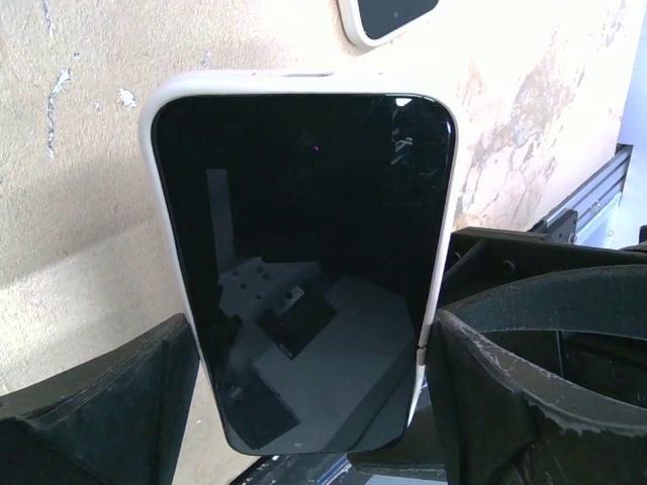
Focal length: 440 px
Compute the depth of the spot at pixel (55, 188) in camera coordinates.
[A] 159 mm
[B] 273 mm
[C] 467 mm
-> [A] 159 mm
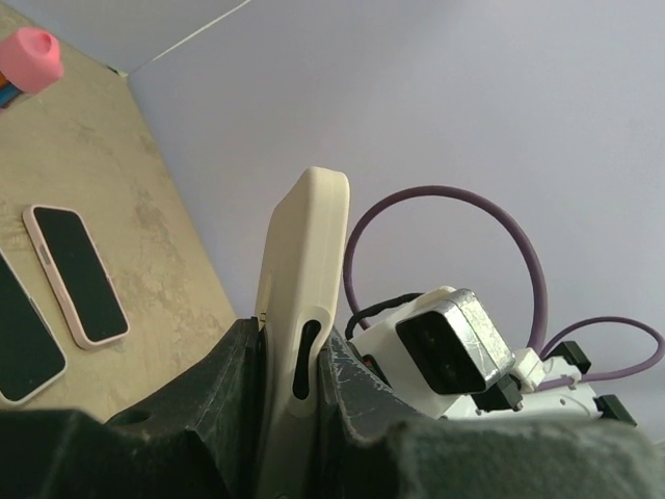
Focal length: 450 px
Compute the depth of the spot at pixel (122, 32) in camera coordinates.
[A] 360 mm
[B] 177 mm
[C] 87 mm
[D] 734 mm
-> [D] 734 mm
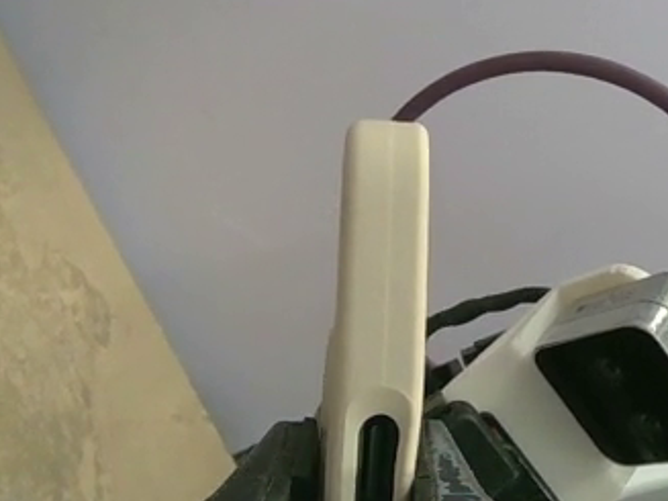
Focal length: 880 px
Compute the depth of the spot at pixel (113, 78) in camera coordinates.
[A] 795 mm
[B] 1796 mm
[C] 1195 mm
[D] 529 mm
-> [A] 795 mm
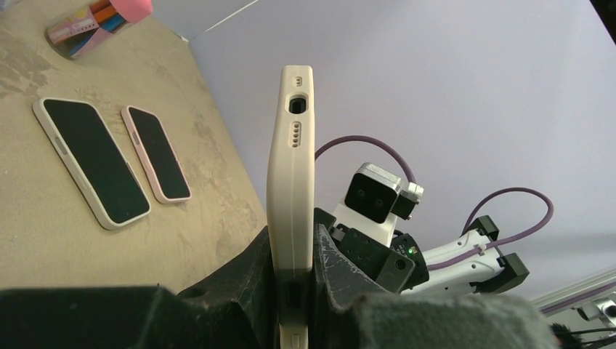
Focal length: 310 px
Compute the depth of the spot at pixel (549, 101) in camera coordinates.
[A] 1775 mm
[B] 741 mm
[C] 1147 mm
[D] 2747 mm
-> [B] 741 mm
